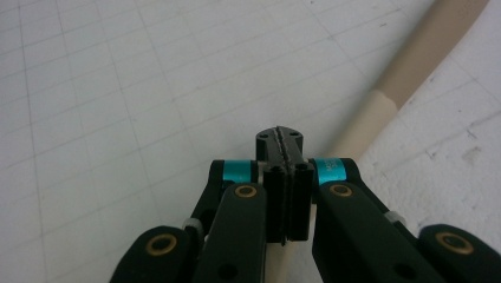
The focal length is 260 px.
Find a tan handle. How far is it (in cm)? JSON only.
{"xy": [451, 15], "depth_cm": 13.8}
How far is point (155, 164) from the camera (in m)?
0.12
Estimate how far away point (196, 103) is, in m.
0.13
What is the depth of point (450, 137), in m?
0.12
